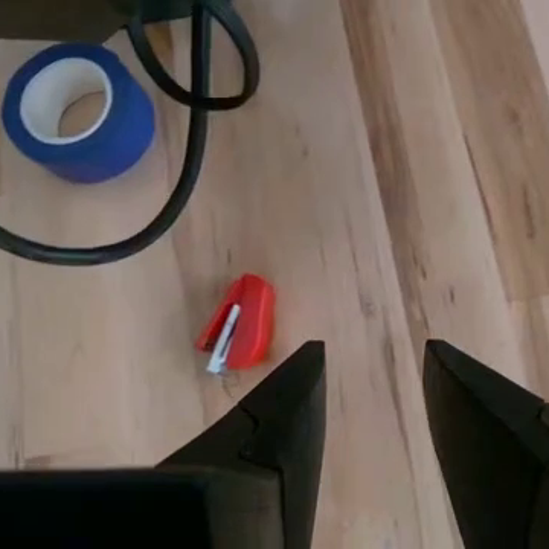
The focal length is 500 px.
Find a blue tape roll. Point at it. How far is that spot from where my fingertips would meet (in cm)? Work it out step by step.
Where the fingertips would meet: pixel (381, 359), depth: about 10.9 cm
Blue tape roll: pixel (72, 70), depth: about 23.2 cm
Ahead = object depth - fingertip depth = 23.2 - 10.9 = 12.3 cm
Right of the fingertips: about -13.4 cm
Down from the fingertips: about -11.5 cm
Distance = sqrt(ahead^2 + right^2 + down^2) = sqrt(12.3^2 + (-13.4)^2 + (-11.5)^2) = 21.5 cm
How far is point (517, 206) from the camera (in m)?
0.224
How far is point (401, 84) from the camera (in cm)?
24.1
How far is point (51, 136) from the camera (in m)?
0.237
